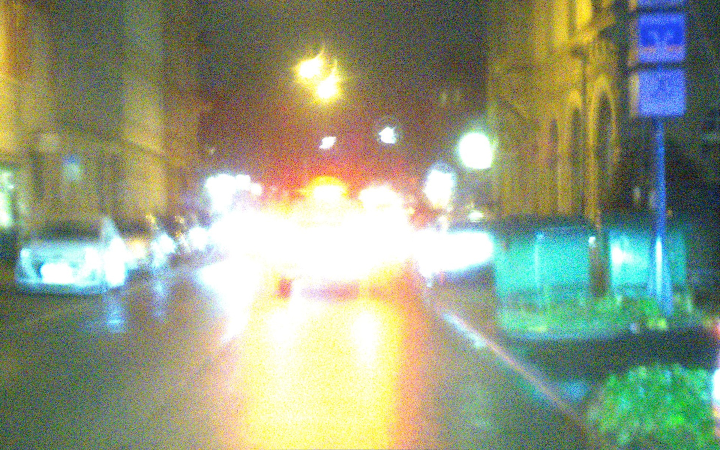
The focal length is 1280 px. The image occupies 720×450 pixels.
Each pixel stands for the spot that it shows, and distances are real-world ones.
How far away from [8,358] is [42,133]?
2487 centimetres

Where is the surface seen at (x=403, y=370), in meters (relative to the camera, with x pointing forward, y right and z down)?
(12.38, 0.44, 1.44)

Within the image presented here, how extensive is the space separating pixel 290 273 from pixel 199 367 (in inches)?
423

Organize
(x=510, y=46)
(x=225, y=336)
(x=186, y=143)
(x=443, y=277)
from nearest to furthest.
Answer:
(x=225, y=336)
(x=443, y=277)
(x=510, y=46)
(x=186, y=143)

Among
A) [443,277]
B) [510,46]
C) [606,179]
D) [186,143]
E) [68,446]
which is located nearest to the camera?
[68,446]

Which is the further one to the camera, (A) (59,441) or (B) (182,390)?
(B) (182,390)

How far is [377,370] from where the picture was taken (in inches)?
489

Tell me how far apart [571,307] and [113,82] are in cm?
3753

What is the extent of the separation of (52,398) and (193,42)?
66.7m

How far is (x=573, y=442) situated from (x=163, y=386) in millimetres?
4249

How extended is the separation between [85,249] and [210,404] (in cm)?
1492

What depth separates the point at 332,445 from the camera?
8.57 m

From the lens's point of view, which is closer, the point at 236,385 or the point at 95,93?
the point at 236,385

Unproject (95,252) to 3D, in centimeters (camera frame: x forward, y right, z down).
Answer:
(2462, -503, 61)

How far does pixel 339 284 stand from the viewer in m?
23.5

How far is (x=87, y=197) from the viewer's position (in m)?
40.6

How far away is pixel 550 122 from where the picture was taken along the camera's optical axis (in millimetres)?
35925

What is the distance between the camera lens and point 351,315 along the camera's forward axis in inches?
769

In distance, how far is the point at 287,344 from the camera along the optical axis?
14867 mm

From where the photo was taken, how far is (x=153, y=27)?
6115cm

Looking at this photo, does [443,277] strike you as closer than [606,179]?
Yes

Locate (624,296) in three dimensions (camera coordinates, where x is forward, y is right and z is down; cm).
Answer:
(1788, 371, 105)

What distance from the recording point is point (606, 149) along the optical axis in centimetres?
2844
